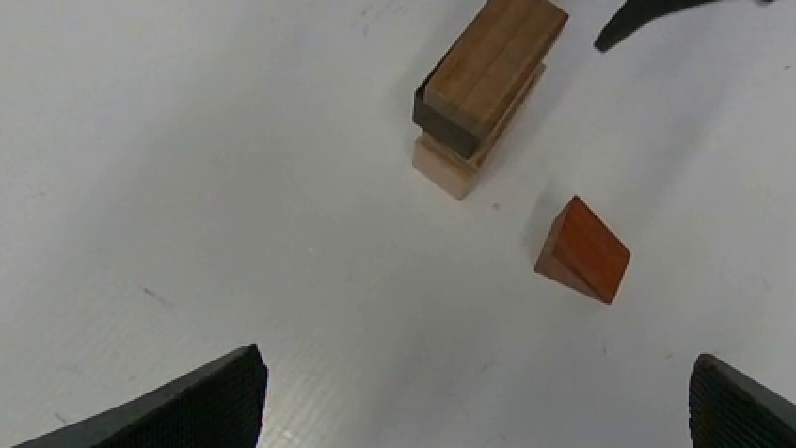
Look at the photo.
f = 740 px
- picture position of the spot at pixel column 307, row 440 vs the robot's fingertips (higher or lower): lower
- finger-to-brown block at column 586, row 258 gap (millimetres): 196
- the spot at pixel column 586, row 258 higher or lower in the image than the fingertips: higher
